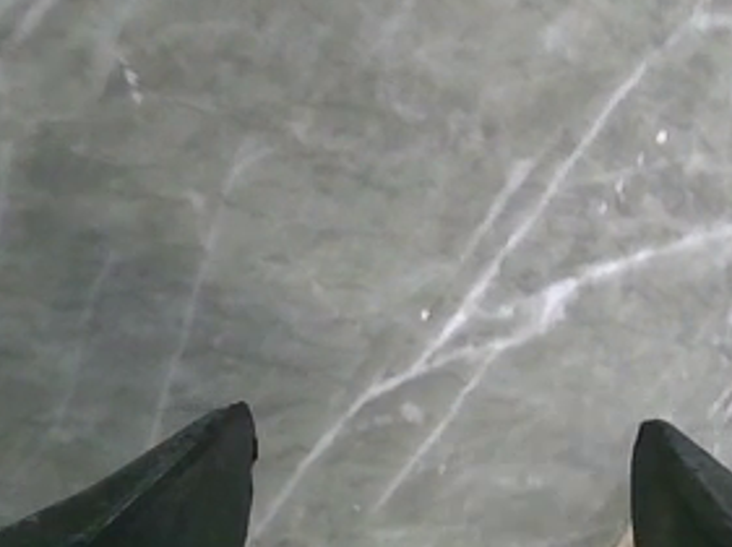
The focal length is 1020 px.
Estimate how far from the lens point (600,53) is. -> around 28.5 cm
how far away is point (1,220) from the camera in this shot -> around 21.6 cm
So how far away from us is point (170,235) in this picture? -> around 23.6 cm
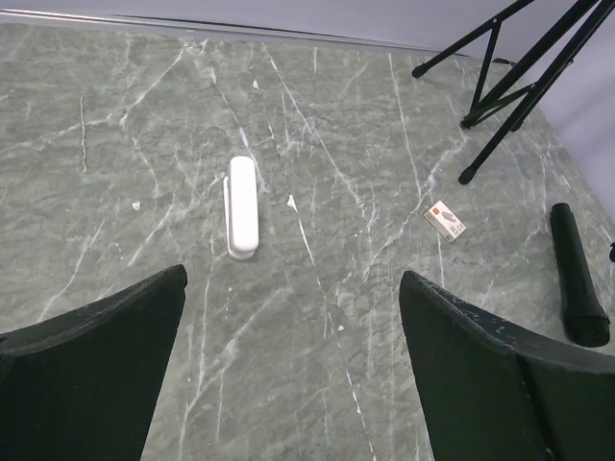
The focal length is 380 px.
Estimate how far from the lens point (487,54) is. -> around 58.6 cm
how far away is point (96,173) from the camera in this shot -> around 40.3 cm
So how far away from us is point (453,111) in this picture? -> around 66.3 cm
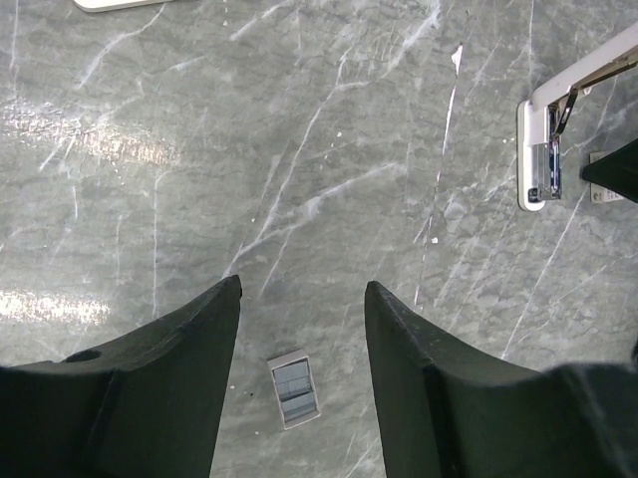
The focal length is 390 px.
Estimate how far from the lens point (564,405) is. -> around 3.5 cm
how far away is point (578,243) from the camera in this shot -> around 42.1 cm
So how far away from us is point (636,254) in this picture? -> around 46.2 cm
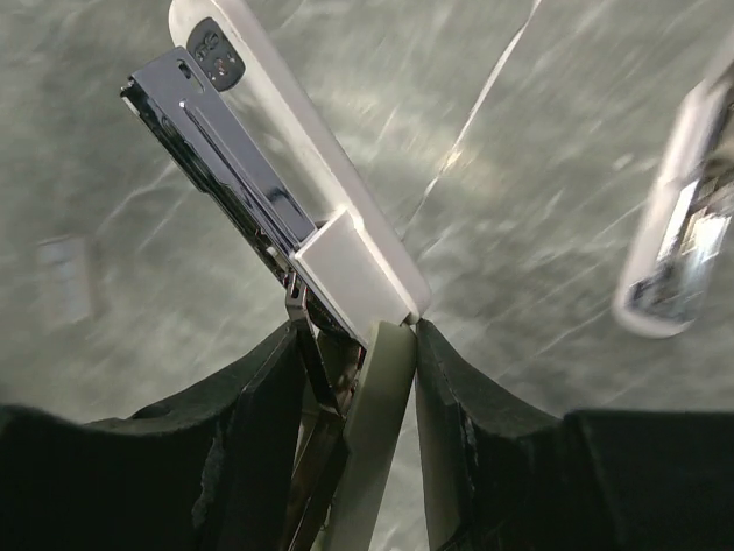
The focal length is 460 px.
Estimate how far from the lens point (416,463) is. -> around 23.7 cm
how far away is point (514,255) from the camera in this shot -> around 21.5 cm
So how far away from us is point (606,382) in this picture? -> around 20.5 cm
